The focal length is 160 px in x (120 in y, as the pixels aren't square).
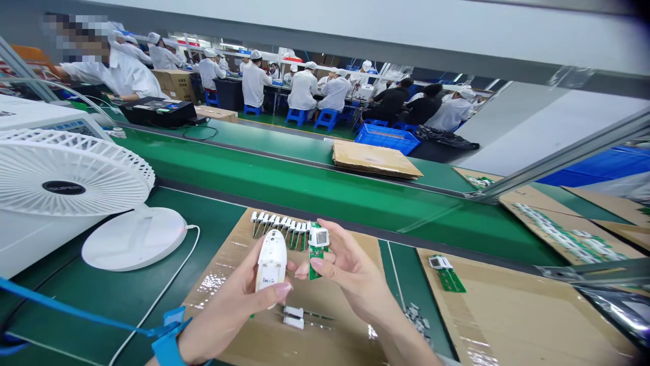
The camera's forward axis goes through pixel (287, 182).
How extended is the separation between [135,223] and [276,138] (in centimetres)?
82.8

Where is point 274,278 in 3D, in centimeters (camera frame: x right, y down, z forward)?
(-1.8, 17.1, 21.2)

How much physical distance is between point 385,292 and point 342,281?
4.9 cm

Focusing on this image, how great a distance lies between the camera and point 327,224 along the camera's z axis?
0.719ft

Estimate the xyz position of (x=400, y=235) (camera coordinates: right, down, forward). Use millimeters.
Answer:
(317, 204, 445)

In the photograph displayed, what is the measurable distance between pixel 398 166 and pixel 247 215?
2.243ft

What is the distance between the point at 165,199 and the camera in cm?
48.8

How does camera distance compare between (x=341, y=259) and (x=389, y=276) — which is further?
(x=389, y=276)

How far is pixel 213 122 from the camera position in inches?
41.41

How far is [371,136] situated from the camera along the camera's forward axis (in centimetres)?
172.0

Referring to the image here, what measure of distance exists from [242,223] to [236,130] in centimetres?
84.0

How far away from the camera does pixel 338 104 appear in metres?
3.025

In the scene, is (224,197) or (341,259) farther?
(224,197)

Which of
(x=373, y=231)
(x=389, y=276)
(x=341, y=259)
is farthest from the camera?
(x=373, y=231)

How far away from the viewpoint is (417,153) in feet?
5.735

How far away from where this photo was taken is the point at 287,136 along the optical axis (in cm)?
103.4

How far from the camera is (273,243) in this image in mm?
249

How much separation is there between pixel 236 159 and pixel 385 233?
61.8cm

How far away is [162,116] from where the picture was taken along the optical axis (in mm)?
784

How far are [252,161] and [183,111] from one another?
2.004 feet

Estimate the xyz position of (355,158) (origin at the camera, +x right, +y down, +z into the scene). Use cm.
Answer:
(30.6, -13.8, 71.2)

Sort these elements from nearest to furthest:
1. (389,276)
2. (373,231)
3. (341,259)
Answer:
(341,259) → (389,276) → (373,231)
